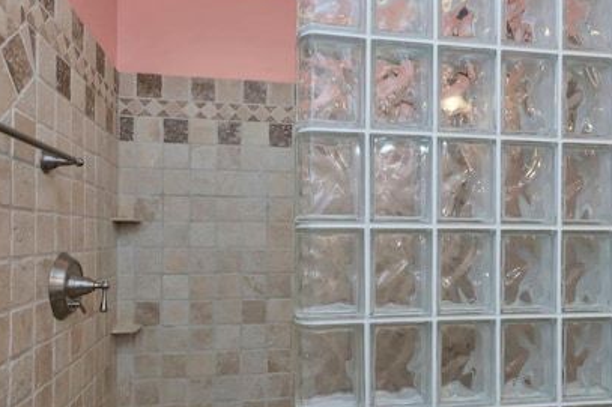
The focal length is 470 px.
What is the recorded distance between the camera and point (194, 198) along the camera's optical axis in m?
1.87

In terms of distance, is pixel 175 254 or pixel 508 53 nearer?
pixel 508 53

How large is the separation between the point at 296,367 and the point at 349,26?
74 centimetres

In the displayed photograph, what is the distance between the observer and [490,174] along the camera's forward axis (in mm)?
1076

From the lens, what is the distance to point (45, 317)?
1097 mm

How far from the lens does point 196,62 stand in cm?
193

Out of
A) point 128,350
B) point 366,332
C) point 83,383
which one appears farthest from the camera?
point 128,350

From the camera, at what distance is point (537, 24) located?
1.13 meters

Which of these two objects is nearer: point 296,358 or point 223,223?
point 296,358

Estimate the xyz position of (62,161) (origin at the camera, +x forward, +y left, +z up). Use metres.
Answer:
(1.12, 0.57, 0.10)

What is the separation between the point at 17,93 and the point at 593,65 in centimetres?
129

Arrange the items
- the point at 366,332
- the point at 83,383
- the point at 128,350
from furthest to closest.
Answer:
1. the point at 128,350
2. the point at 83,383
3. the point at 366,332

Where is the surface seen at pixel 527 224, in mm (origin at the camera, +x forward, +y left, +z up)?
(1073, -506, -50)

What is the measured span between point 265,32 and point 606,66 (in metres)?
1.28

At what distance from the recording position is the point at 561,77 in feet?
3.64

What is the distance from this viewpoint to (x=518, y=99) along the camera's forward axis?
1.11 meters

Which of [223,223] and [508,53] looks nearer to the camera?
[508,53]

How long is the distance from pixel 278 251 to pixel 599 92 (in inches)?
47.7

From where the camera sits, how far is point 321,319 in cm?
98

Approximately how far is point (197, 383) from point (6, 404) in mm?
980

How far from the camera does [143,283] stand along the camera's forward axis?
71.7 inches

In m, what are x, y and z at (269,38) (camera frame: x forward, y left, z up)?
(1.98, 0.15, 0.67)

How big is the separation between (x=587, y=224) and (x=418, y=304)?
450 millimetres
